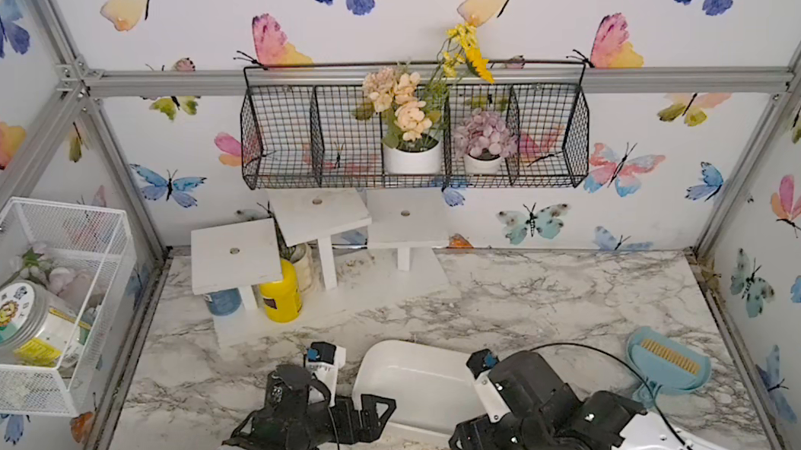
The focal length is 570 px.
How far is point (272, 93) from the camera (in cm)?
95.3
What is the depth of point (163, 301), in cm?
115.4
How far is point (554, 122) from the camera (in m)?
0.993
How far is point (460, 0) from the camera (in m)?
0.887
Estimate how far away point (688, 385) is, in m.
1.004
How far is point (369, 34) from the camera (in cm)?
90.5
